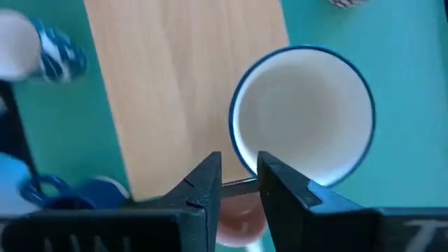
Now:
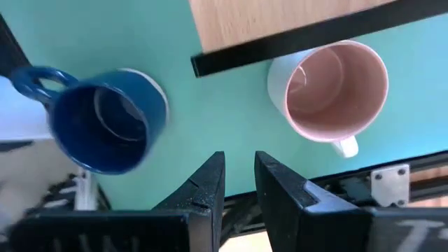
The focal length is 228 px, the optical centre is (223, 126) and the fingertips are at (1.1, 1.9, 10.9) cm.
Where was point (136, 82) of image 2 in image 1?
[106, 191]
